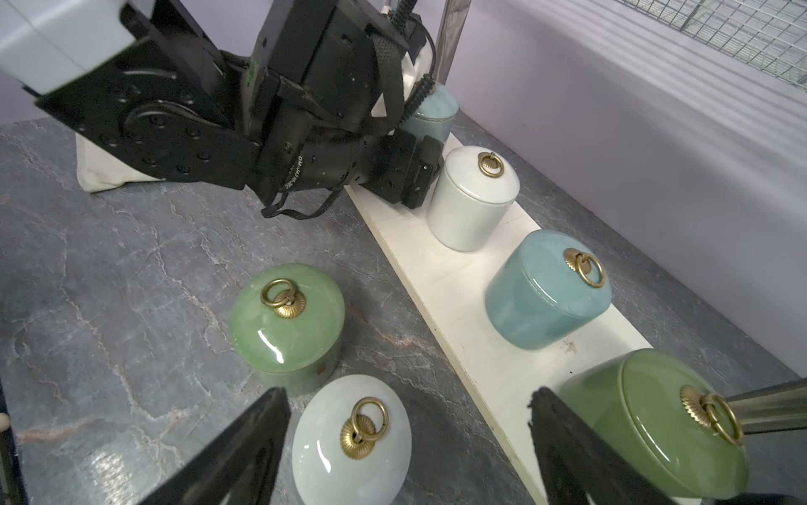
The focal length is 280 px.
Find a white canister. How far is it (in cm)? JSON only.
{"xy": [475, 195], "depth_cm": 25.0}
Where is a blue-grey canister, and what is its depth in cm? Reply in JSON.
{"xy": [547, 293], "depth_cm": 20.2}
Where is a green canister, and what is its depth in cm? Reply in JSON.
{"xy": [287, 318], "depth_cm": 19.6}
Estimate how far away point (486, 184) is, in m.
0.252
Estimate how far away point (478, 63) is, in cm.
57.1
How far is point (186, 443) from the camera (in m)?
0.218
